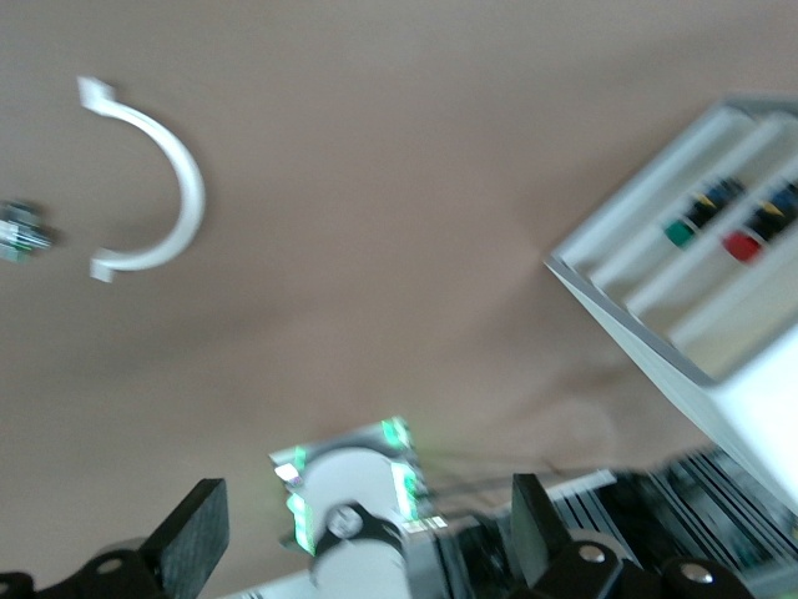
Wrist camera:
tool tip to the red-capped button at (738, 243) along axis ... 291 millimeters
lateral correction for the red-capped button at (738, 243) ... Right
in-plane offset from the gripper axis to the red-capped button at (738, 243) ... Right by 322 millimeters, then up by 94 millimeters
